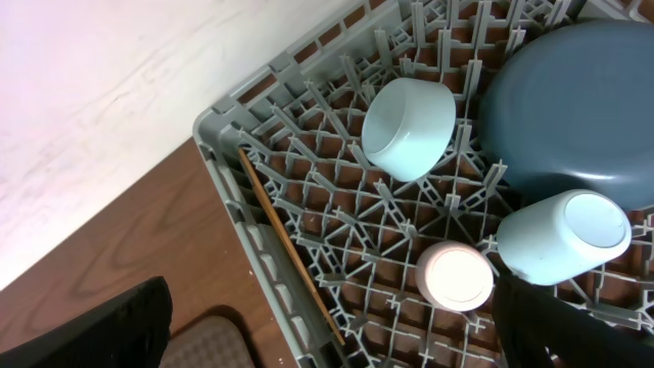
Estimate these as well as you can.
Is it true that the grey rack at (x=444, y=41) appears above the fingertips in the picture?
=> yes
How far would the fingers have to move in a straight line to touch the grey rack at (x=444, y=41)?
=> around 0.380 meters
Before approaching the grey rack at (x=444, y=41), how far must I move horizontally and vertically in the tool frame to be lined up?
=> right 0.138 meters, up 0.061 meters
